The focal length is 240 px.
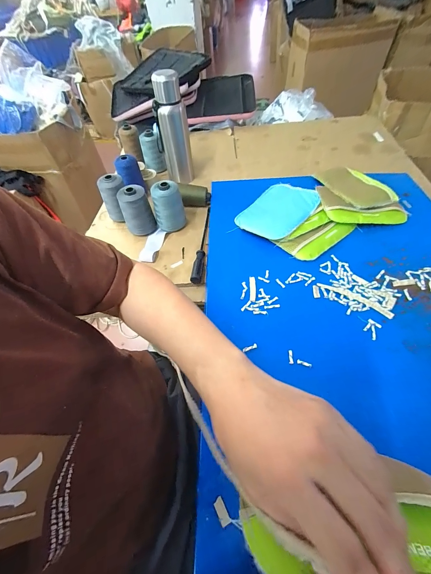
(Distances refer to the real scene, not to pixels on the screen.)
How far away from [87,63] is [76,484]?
292.3 cm

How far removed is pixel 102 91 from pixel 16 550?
2.897m

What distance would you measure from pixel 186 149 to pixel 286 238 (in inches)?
17.16

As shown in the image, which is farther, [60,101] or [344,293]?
[60,101]

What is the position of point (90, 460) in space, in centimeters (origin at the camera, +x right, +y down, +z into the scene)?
(-13.3, 18.5, 25.8)

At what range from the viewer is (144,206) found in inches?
22.39

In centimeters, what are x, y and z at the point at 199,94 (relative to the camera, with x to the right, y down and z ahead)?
(-6.8, -82.8, 104.2)

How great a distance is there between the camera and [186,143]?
0.729 meters

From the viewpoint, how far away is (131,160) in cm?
64.7

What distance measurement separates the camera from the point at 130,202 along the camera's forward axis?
0.545m

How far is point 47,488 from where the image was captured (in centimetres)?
21.2

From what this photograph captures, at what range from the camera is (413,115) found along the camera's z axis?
1.055m

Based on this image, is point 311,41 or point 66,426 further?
point 311,41

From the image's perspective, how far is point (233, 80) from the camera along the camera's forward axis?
105.6cm

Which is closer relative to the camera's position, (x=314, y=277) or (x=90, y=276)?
(x=90, y=276)

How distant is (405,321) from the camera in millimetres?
426

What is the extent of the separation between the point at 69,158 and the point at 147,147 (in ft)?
2.863

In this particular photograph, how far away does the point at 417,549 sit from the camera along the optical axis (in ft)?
0.507

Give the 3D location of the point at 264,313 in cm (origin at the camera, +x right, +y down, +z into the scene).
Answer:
(9.2, 5.1, 45.5)

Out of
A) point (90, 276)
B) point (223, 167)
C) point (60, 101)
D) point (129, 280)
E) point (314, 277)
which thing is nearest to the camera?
point (90, 276)

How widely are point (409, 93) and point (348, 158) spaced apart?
87.2cm

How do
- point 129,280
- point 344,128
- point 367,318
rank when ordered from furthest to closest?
point 344,128 > point 367,318 > point 129,280

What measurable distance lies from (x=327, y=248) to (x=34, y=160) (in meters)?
1.527
